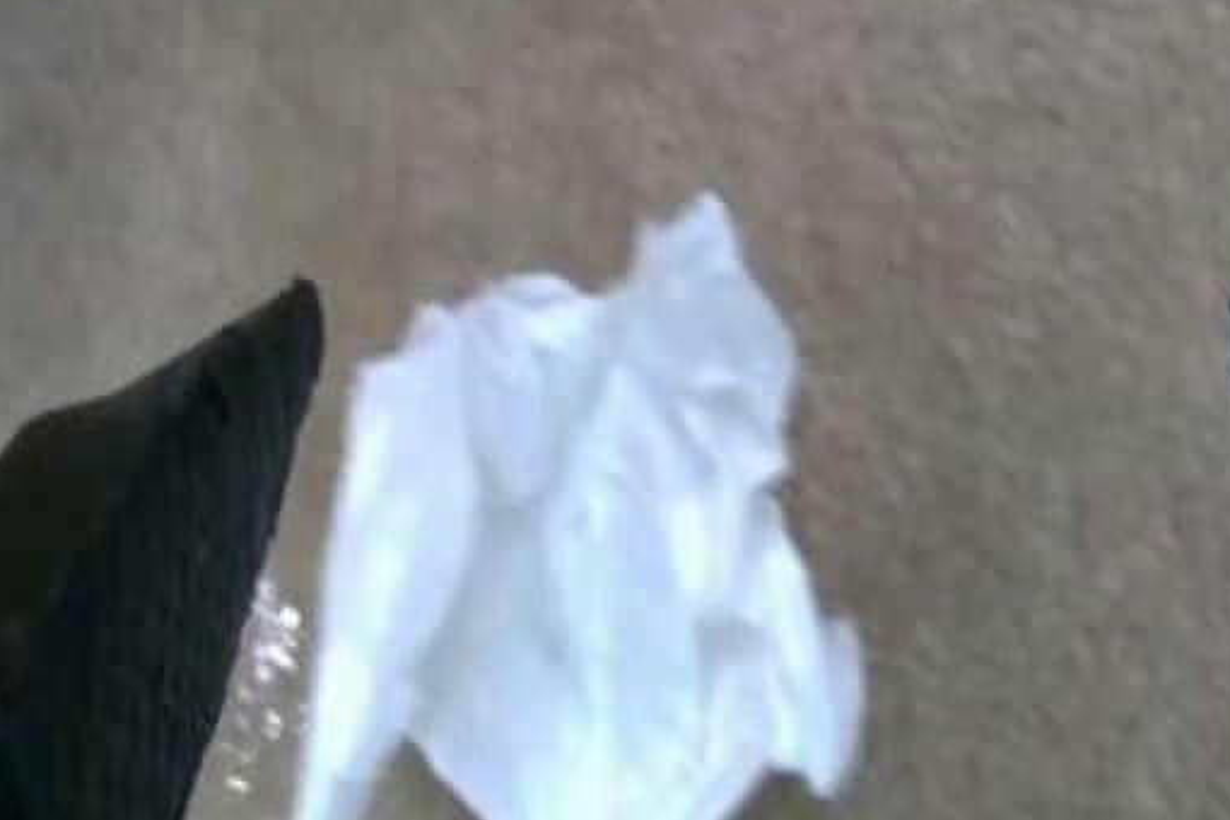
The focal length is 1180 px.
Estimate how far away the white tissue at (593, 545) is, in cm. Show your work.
True span ≈ 6.7 cm
Endpoints: (329, 542), (794, 549)
Span in the image = √((794 − 329)² + (549 − 542)²) = 465 px
Distance = focal length × true span ÷ span in the image = 1180 × 6.7 ÷ 465 = 17.0 cm
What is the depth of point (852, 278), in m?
0.185
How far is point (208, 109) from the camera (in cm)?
24.1
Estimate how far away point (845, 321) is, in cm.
18.5
